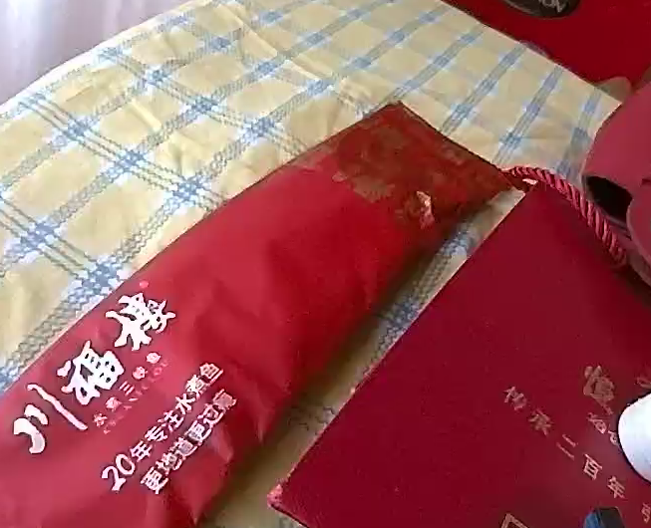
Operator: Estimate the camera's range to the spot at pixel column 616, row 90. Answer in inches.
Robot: It's 24.0 inches away.
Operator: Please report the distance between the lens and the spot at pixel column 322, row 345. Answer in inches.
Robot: I'd estimate 6.8 inches.
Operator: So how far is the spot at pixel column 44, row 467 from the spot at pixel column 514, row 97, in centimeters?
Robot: I get 29.9 centimeters.
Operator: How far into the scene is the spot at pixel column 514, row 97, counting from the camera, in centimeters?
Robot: Depth: 33.1 centimeters.
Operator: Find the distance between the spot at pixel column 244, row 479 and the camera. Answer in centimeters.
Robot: Roughly 14.6 centimeters.
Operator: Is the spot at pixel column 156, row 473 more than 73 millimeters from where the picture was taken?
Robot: Yes.
